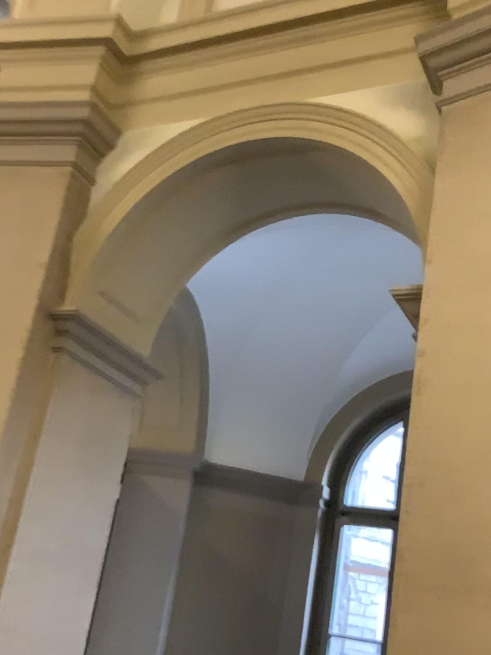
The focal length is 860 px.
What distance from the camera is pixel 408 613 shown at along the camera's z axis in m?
2.67

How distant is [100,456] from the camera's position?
14.5 feet

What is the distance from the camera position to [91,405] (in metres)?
4.38

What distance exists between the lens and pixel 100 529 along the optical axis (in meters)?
4.39

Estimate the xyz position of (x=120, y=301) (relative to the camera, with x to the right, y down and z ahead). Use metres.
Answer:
(-0.66, -0.14, 4.52)

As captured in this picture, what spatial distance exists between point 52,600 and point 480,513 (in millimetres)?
2158

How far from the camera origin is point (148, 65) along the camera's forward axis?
450 centimetres

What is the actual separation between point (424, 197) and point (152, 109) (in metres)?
1.64

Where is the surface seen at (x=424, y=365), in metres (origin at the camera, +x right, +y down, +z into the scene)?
(0.63, 0.13, 3.04)

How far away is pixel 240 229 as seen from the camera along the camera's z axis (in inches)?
184

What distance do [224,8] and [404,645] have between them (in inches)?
125

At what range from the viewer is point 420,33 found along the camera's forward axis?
11.9ft

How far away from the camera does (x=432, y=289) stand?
3.12 meters

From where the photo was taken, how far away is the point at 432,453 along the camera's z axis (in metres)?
2.87

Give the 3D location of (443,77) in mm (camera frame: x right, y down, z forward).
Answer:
(776, -978, 3435)

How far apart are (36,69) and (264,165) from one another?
4.45ft

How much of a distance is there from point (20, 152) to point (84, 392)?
1265mm
